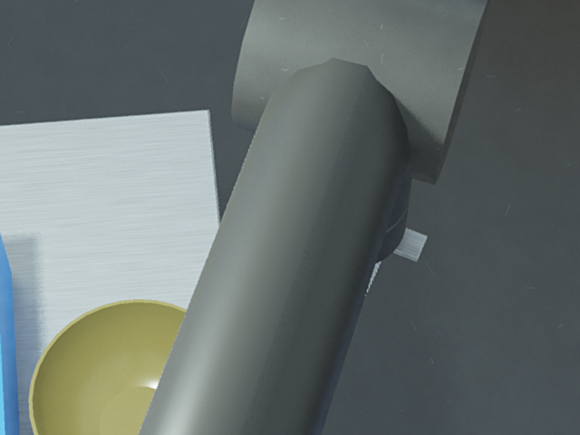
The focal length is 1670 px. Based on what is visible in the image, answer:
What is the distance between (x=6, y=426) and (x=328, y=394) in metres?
0.667

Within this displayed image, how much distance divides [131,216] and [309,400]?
0.857 metres

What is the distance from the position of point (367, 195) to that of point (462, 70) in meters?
0.079

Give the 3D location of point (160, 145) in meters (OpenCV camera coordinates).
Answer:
(-0.123, -0.068, 1.591)

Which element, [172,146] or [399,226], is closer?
[399,226]

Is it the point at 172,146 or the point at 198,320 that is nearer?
the point at 198,320

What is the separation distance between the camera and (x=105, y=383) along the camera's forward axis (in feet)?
4.824

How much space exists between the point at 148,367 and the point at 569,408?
1089mm

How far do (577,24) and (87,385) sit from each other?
148.9 centimetres

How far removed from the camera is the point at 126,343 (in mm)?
1468

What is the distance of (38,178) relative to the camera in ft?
5.153

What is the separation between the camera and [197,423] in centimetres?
69.1

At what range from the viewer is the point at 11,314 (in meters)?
1.481

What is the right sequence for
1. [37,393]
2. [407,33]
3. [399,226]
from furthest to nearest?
[37,393] > [399,226] > [407,33]

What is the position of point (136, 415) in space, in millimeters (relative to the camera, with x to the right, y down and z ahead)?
(-134, 173, 1461)

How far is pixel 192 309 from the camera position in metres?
0.741

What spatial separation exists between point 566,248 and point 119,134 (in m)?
1.113

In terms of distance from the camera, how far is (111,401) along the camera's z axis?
4.813 feet

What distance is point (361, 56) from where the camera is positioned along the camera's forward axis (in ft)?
2.625

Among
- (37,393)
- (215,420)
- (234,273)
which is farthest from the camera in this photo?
(37,393)

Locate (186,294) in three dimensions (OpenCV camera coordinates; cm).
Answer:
(-9.4, 7.0, 152.0)

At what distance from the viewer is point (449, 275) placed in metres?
2.510

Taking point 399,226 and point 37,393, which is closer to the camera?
point 399,226
